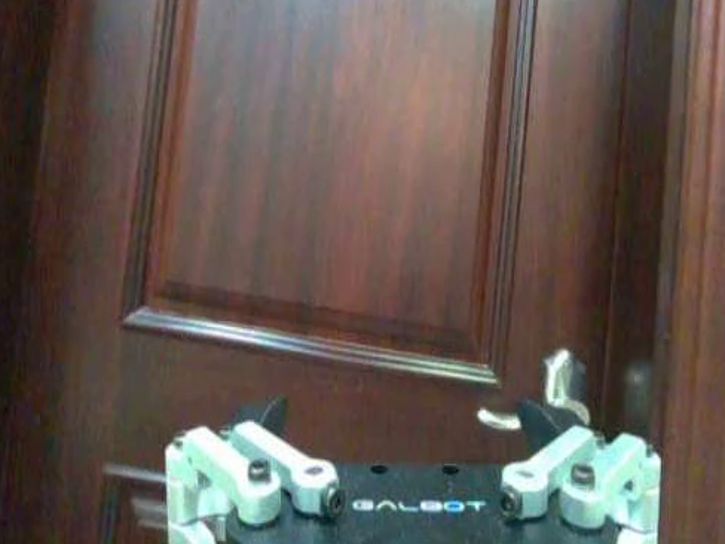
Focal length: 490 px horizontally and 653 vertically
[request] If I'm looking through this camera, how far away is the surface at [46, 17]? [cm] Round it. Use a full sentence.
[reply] The depth of the surface at [46, 17] is 54 cm.
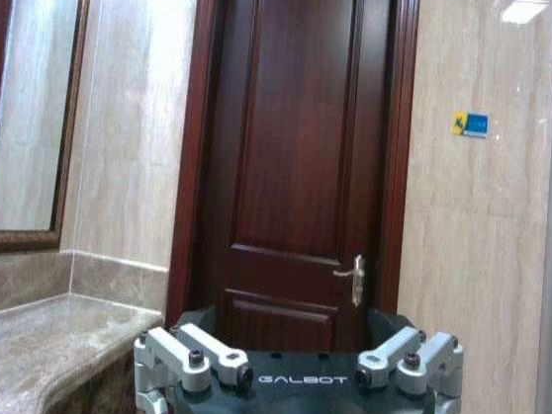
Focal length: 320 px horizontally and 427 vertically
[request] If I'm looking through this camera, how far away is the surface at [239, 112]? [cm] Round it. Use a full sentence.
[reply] The depth of the surface at [239, 112] is 127 cm.
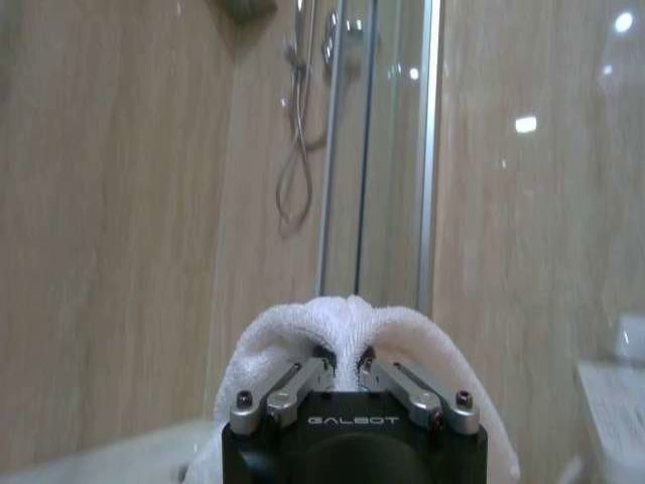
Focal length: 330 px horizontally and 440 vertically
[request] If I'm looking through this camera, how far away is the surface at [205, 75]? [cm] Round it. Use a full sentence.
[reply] The depth of the surface at [205, 75] is 127 cm.
